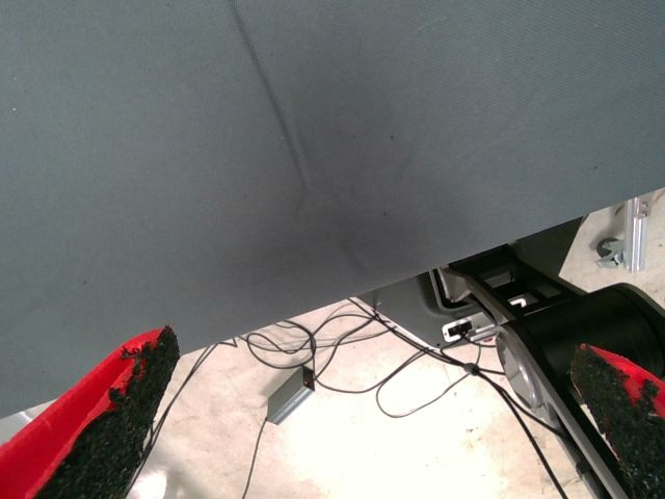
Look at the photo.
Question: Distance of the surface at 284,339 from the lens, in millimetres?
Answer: 1275 mm, roughly.

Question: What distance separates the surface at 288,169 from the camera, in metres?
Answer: Somewhere near 0.187 m.

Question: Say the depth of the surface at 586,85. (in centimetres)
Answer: It's 18.4 cm away.

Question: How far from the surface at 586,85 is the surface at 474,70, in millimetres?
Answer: 56 mm or so.

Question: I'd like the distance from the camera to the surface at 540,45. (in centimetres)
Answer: Maybe 17.3 cm.

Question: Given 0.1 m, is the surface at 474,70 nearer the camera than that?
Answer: No.

